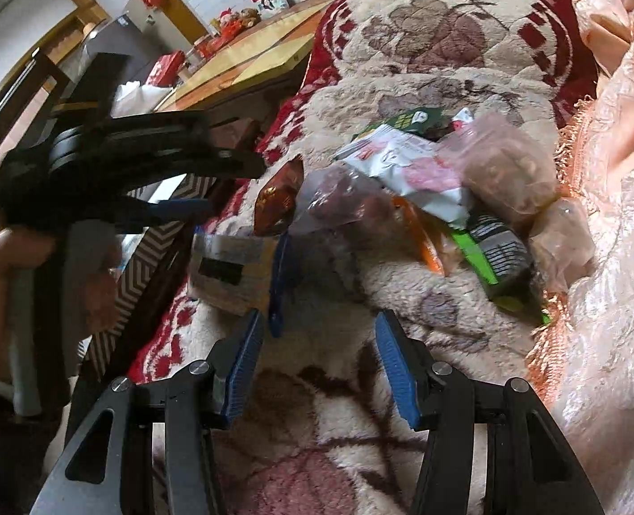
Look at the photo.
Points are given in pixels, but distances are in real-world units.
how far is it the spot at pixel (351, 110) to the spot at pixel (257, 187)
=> approximately 5.2in
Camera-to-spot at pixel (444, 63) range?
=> approximately 10.3in
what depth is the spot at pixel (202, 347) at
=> approximately 8.2in
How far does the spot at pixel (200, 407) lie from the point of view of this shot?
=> approximately 2.5in
